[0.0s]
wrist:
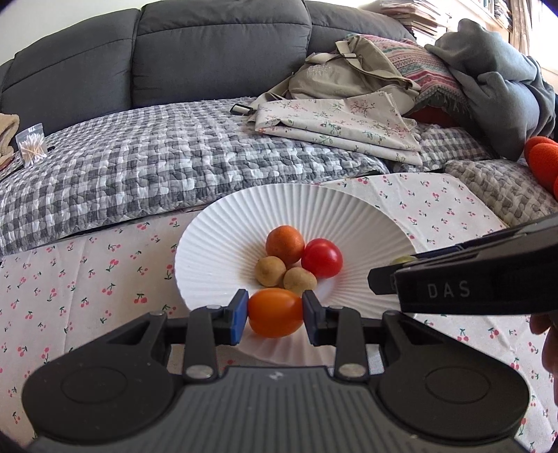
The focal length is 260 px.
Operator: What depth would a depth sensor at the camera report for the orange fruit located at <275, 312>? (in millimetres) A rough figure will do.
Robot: Around 145 millimeters.
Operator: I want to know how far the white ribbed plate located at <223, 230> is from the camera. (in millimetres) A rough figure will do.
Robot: 251 millimeters.
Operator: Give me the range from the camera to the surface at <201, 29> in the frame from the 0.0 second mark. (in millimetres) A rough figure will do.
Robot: It's roughly 603 millimeters from the lens.
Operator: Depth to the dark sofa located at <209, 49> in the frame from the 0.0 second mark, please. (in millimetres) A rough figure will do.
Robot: The depth is 622 millimeters.
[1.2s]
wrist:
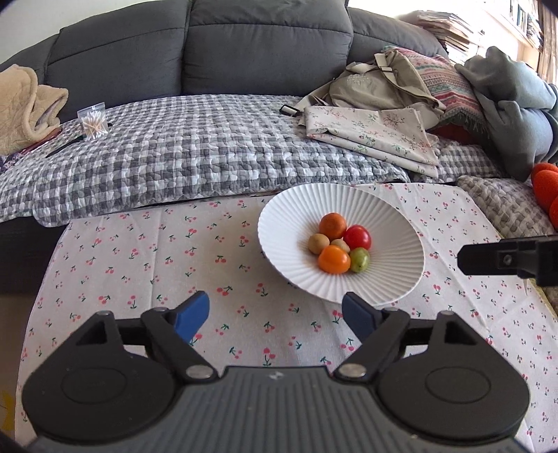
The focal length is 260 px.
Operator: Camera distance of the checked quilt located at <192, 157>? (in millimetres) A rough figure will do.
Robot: Roughly 407 millimeters from the viewpoint.
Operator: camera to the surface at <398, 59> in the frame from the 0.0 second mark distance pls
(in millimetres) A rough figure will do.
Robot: About 541 millimeters.
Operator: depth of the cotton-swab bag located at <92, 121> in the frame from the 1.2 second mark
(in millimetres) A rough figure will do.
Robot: Its depth is about 445 millimeters.
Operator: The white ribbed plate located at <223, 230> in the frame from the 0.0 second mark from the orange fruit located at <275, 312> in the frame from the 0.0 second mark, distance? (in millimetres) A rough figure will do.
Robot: I'd say 127 millimeters.
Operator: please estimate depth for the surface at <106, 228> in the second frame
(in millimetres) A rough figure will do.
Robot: 348 millimeters.
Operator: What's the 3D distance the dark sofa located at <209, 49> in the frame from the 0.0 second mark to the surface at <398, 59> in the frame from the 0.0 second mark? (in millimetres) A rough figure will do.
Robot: ~551 millimeters
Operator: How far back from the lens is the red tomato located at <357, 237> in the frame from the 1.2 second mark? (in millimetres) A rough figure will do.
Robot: 319 millimeters or so.
